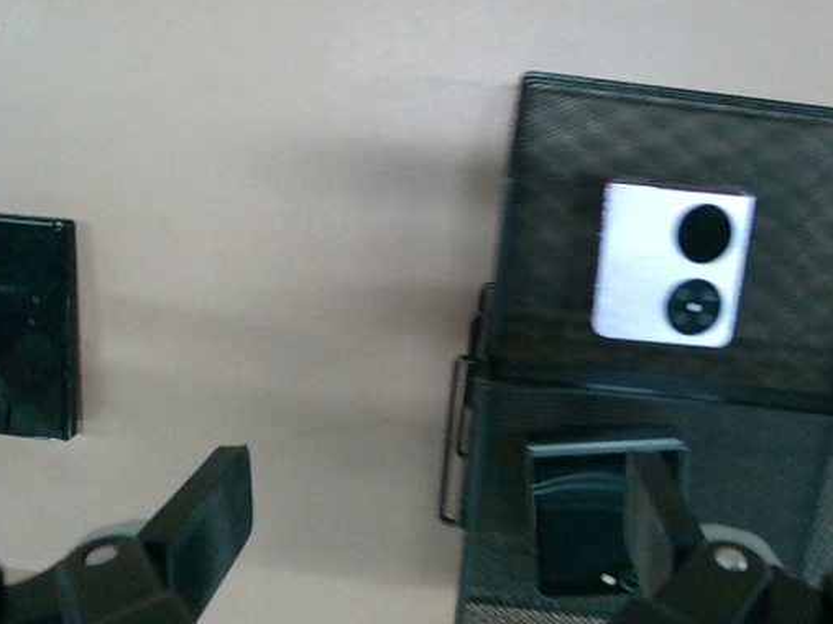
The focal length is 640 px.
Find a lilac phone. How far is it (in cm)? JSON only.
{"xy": [674, 265], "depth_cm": 33.4}
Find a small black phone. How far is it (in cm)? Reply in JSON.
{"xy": [589, 526], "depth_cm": 30.2}
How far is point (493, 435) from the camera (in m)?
0.307
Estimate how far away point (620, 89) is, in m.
0.394
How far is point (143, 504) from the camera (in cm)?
46.5
